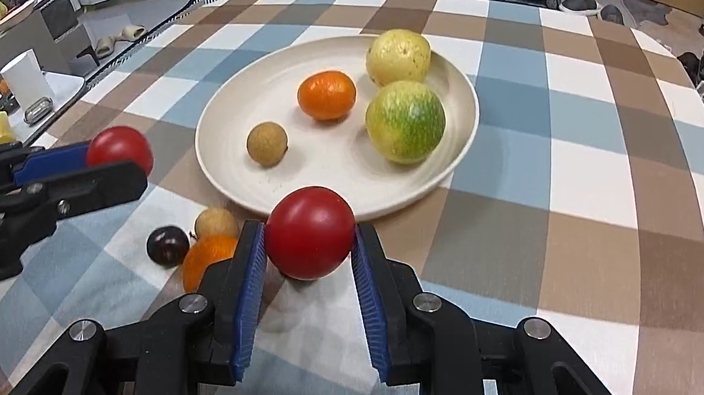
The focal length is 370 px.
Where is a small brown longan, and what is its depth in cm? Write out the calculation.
Pixel: (267, 143)
Opposite edges: (252, 160), (281, 126)
Apparent size = sqrt((281 - 252)^2 + (160 - 126)^2) = 45 px
Physical size ≈ 3.1 cm
Distance = focal length * physical size / apparent size = 370 * 3.1 / 45 = 25.5 cm
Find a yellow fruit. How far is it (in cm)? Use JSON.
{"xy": [396, 57], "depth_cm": 26.6}
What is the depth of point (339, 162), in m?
0.255
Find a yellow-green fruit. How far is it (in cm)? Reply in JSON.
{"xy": [406, 121], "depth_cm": 20.9}
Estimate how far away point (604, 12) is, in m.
1.177
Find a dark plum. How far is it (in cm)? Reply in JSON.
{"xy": [167, 244], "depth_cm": 20.5}
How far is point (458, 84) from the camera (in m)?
0.261
